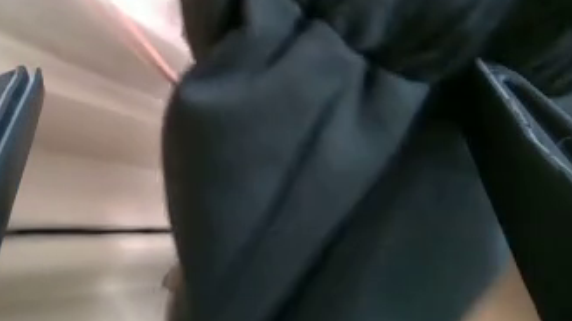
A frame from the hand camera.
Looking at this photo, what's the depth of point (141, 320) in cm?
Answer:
The depth is 118.1 cm.
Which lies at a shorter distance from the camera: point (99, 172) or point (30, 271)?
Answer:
Point (30, 271) is in front.
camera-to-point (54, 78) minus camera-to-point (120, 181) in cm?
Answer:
Just about -25.5 cm.
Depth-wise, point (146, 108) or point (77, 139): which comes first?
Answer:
Pretty sure it's point (77, 139).
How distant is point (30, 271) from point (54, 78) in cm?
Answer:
It comes to 28.7 cm.
